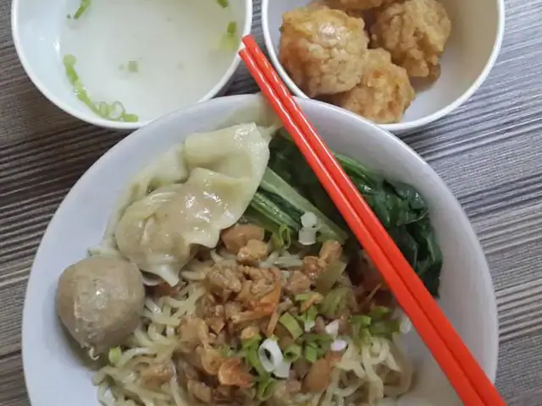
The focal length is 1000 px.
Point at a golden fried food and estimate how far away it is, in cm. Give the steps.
Pixel: (323, 49)
Edge pixels: (293, 10), (351, 88)
Apparent span = √((351 - 293)² + (88 - 10)²) = 97 px
Actual span ≈ 4.0 cm
Depth = focal length · actual span / apparent span = 1000 · 4.0 / 97 = 41.2 cm
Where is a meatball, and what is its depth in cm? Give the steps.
Pixel: (100, 301)
Edge pixels: (91, 348), (109, 258)
Apparent span = √((109 - 91)² + (348 - 258)²) = 92 px
Actual span ≈ 3.5 cm
Depth = focal length · actual span / apparent span = 1000 · 3.5 / 92 = 38.0 cm
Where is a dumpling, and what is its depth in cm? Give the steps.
Pixel: (196, 200)
Edge pixels: (135, 262), (265, 130)
Apparent span = √((265 - 135)² + (262 - 130)²) = 185 px
Actual span ≈ 7.3 cm
Depth = focal length · actual span / apparent span = 1000 · 7.3 / 185 = 39.5 cm
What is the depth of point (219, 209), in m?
0.396
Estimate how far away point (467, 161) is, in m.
0.452
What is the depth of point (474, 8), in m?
0.433
